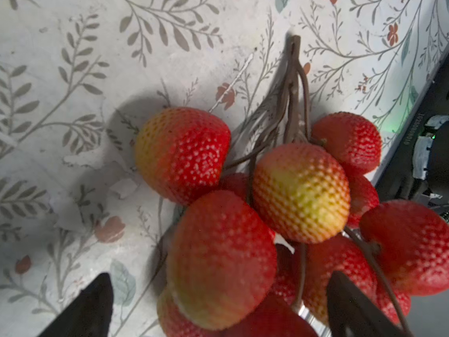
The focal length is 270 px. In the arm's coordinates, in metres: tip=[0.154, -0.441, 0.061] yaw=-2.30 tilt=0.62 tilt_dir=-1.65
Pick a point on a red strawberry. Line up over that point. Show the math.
Red strawberry: at (421, 257)
Where the gripper would land: (217, 288)
Offset right in the image ≈ 0.073 m
Offset up in the image ≈ 0.005 m
Image right, in the arm's axes = (cos(yaw), sin(yaw)) = (cos(-2.30), sin(-2.30)) = (-0.666, -0.746)
Image up, in the arm's axes = (-sin(yaw), cos(yaw)) = (0.746, -0.666)
Move = offset right × image right + offset up × image up = 0.073 × (-0.666, -0.746) + 0.005 × (0.746, -0.666) = (-0.045, -0.058) m
Goal = tip + move = (0.154, -0.441) + (-0.045, -0.058) = (0.109, -0.499) m
Distance to move = √((-0.045)² + (-0.058)²) = 0.073 m
Lined up to begin with (within 0.02 m)? 0.073 ≥ 0.02, so no
